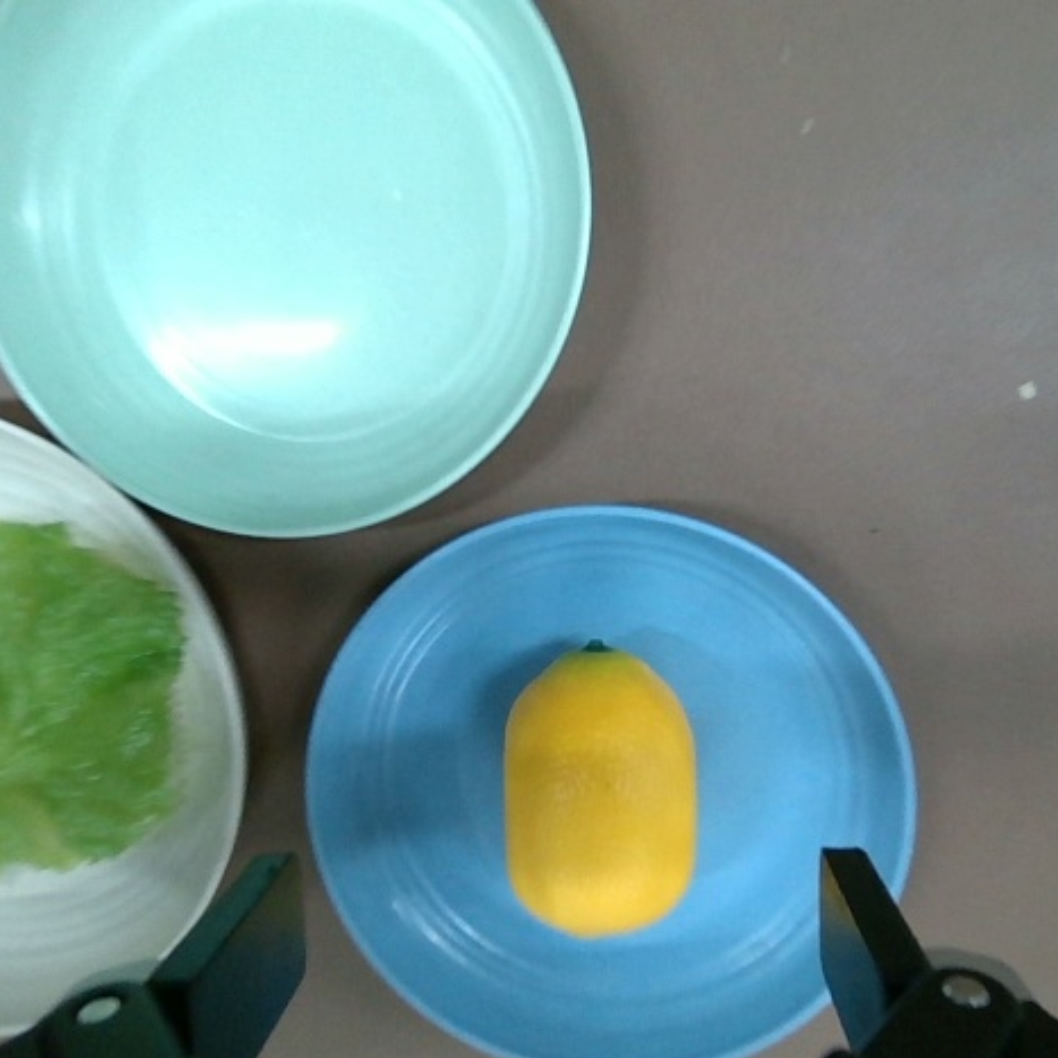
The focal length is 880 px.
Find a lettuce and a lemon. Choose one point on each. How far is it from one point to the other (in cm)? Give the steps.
Lettuce: at (28, 757), depth ≈ 27.5 cm
Lemon: at (601, 814), depth ≈ 23.9 cm
Difference in the image plane ≈ 18.3 cm
Depth difference = 27.5 - 23.9 = 3.6 cm
Distance = √(difference in the image plane² + depth difference²) = √(18.3² + 3.6²) = 18.7 cm
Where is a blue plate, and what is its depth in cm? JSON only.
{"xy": [803, 746], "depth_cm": 28.5}
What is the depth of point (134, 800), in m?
0.289
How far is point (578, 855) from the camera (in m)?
0.239
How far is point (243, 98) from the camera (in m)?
0.266
